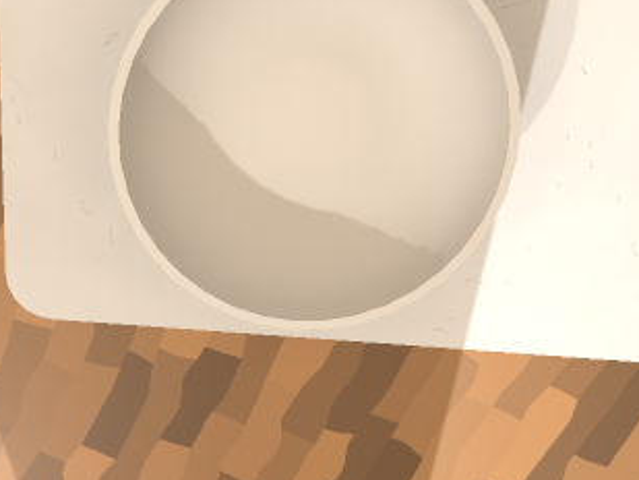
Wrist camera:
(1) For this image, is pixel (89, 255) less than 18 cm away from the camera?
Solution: No
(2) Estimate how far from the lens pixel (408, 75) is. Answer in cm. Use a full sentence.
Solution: Pixel (408, 75) is at a depth of 27.8 cm.
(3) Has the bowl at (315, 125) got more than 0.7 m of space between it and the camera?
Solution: No
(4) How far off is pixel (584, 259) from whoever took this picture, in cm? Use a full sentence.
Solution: From where the picture was taken, pixel (584, 259) is about 30.8 cm away.
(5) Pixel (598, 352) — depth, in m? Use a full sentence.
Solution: Pixel (598, 352) appears at a camera distance of 0.321 m.
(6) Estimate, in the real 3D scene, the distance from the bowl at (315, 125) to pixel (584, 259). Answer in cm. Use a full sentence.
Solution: Measured point to point, the bowl at (315, 125) and pixel (584, 259) are 10.3 cm apart.
